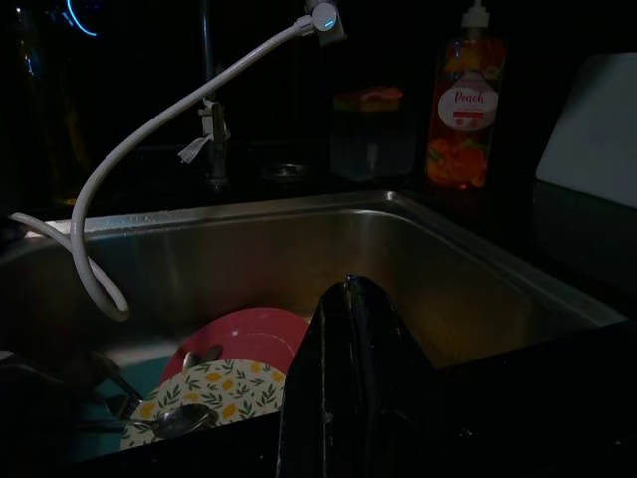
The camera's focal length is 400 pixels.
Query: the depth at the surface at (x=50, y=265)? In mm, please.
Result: Depth: 472 mm.
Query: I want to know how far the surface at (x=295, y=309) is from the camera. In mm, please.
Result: I'd say 630 mm.
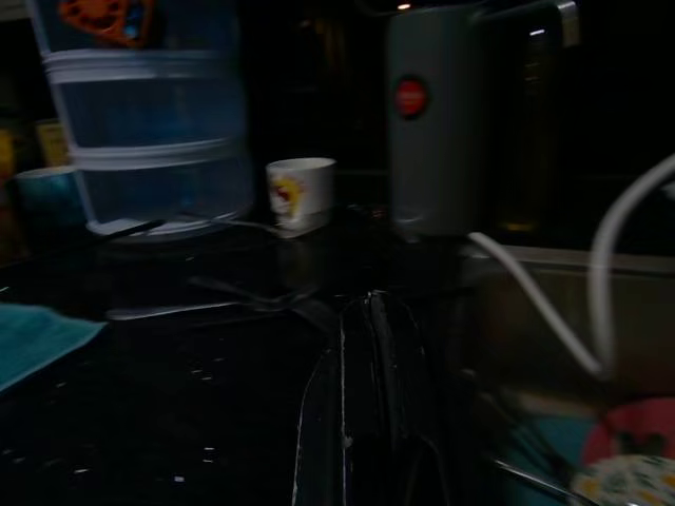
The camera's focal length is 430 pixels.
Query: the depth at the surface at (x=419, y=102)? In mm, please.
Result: Depth: 451 mm.
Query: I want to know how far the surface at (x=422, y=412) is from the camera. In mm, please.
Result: I'd say 68 mm.
